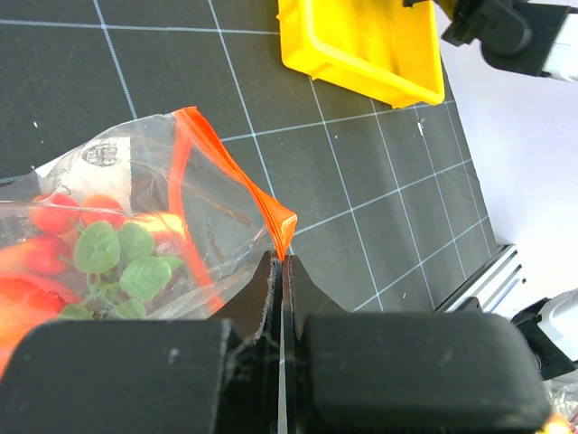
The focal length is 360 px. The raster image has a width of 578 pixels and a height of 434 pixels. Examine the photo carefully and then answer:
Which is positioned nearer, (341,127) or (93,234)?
(93,234)

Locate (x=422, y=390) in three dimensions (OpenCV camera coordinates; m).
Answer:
(0.011, 0.015, 0.030)

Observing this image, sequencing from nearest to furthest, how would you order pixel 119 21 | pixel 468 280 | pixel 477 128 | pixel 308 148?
pixel 119 21, pixel 308 148, pixel 468 280, pixel 477 128

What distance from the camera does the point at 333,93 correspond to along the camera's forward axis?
437mm

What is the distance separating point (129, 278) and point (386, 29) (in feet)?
1.634

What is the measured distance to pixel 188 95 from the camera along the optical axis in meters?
0.319

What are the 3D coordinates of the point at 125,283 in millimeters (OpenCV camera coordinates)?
(-101, 40, 217)

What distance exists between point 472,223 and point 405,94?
28.4 cm

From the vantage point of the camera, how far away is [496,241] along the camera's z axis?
699mm

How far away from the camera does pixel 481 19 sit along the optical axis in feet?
1.107

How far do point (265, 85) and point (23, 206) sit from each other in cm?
24.7

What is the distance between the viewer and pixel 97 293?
0.715 feet

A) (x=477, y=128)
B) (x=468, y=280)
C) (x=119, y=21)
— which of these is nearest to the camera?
(x=119, y=21)

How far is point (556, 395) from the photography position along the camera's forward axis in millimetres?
613

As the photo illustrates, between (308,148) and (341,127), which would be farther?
(341,127)

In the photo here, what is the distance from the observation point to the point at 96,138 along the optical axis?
0.863ft

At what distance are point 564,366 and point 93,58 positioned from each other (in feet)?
1.733

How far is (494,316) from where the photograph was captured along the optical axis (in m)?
0.035

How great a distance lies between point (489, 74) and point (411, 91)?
0.291m

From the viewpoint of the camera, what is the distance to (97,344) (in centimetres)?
3.3

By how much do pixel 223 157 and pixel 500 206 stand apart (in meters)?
0.665

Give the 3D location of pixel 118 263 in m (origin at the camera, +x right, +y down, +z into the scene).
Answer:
(-0.106, 0.027, 0.218)

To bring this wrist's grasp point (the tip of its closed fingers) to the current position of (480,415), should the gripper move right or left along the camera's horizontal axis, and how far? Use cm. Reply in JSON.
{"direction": "right", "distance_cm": 1.9}

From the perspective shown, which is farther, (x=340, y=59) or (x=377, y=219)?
(x=377, y=219)

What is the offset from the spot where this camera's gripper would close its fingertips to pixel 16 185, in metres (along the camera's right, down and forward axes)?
(-0.177, -0.040, 0.082)

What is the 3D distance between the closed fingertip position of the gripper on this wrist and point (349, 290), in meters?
0.272

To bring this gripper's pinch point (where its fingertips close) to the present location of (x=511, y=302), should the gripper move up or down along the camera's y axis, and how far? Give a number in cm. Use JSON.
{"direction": "down", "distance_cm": 13.7}
